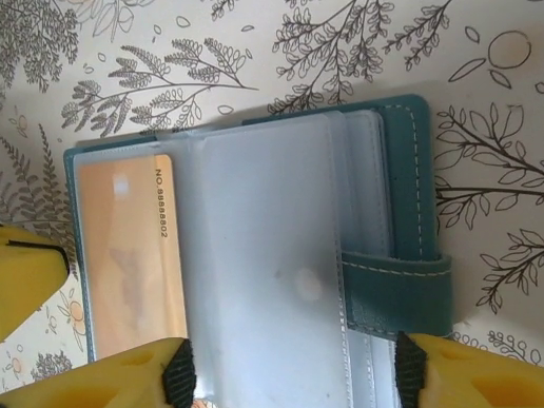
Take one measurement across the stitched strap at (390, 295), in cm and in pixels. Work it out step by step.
Actual size: about 2.5 cm
Edge pixels: (353, 295), (451, 295)
Size in the image = 451 - 353 = 98 px
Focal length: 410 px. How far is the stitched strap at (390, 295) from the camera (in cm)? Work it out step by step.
Distance = focal length * actual size / size in the image = 410 * 2.5 / 98 = 10.5 cm
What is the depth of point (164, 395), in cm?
7.4
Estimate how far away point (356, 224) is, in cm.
11.3
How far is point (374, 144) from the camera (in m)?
0.109
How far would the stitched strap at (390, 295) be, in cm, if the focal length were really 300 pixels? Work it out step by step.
Distance = focal length * actual size / size in the image = 300 * 2.5 / 98 = 7.7 cm
